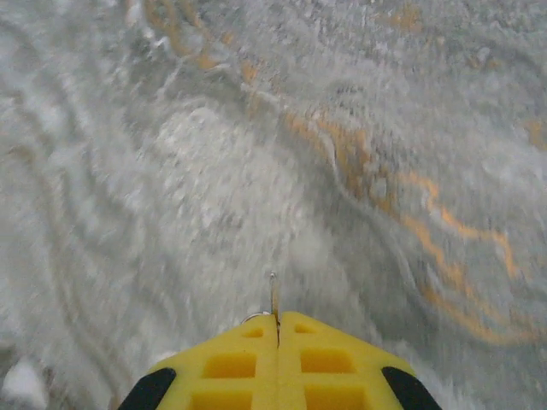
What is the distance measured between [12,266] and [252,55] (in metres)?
0.12

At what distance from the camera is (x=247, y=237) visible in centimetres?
10.9

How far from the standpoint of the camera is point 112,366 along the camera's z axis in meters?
0.12

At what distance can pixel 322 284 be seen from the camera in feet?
0.34

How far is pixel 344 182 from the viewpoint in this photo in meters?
0.10

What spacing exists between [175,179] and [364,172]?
0.06 m

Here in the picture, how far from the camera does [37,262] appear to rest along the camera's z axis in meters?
0.13

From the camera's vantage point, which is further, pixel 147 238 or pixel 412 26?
pixel 147 238

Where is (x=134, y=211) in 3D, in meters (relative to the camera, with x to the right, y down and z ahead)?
(-0.049, 0.002, 0.118)

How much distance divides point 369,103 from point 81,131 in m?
0.10

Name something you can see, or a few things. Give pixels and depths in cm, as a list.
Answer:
- key (273, 294): 10.9 cm

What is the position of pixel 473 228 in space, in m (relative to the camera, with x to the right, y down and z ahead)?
(0.057, 0.007, 0.095)

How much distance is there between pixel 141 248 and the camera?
0.12 meters

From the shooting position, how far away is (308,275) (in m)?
0.11

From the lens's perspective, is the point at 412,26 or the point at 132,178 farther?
the point at 132,178

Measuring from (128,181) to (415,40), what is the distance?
10.2cm

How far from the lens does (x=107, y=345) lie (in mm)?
123
